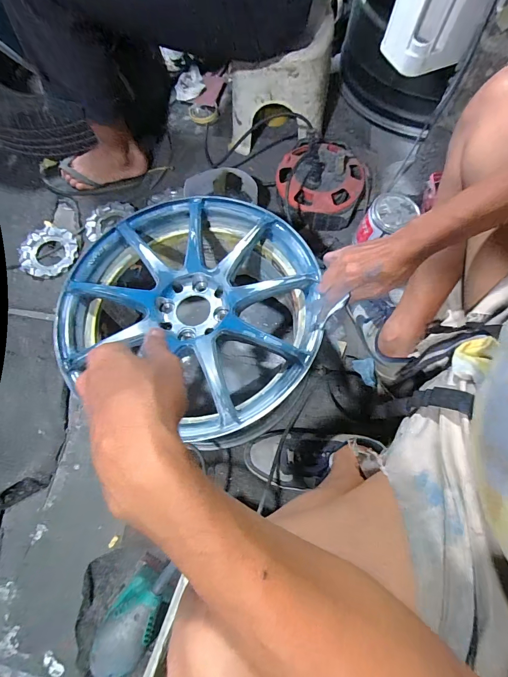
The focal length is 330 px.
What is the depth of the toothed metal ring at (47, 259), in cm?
82.1
